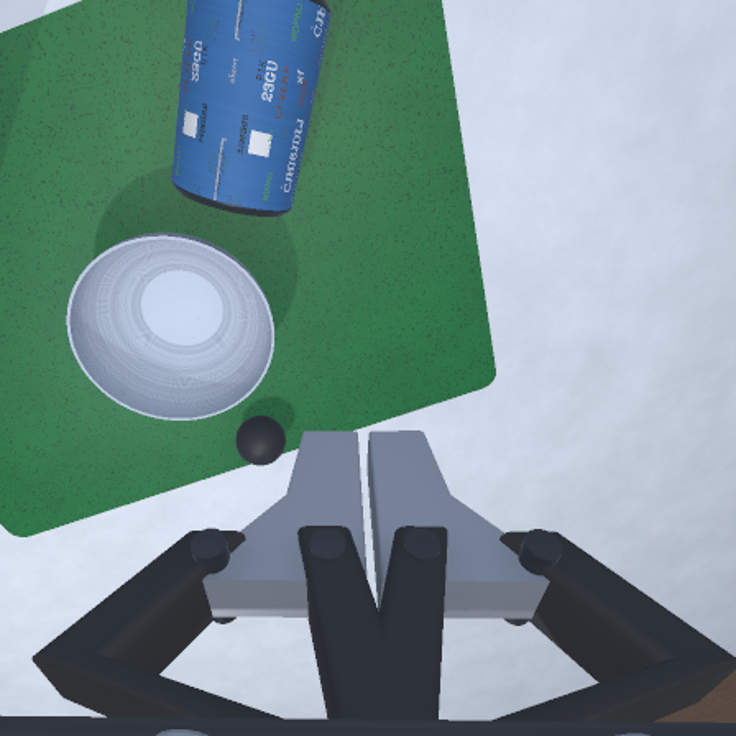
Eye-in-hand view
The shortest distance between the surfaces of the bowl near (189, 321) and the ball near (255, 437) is 41 millimetres.
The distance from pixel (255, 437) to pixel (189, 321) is 105 millimetres.
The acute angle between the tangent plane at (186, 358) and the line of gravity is 56 degrees.
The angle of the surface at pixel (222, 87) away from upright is 69 degrees.
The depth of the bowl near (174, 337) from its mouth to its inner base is 50 millimetres.
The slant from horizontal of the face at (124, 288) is 36 degrees.
